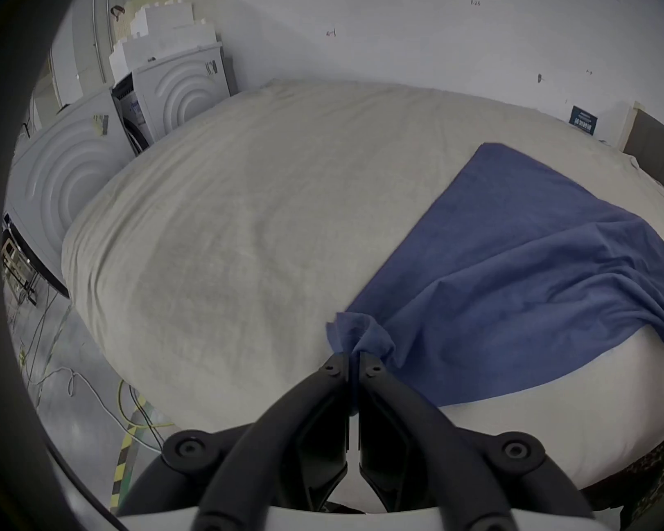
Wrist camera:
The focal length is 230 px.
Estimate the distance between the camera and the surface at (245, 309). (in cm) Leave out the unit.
18.2

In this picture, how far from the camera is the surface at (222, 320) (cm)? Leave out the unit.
17.8

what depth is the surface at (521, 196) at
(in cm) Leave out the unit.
22.6

